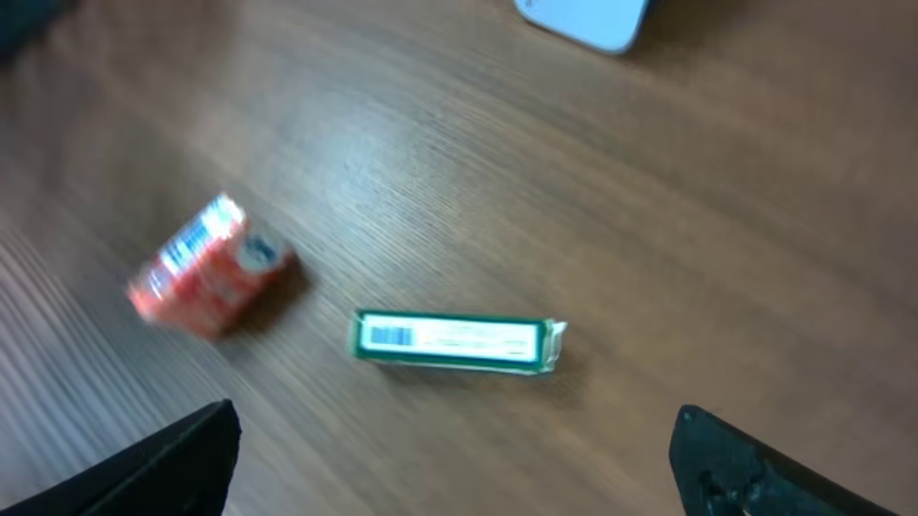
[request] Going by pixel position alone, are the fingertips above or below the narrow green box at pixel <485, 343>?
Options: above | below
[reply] below
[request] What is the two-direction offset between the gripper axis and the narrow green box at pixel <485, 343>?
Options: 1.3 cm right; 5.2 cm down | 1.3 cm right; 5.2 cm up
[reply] 1.3 cm right; 5.2 cm down
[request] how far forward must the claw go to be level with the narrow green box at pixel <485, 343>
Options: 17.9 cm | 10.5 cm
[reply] 10.5 cm
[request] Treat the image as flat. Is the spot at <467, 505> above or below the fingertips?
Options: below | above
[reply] below
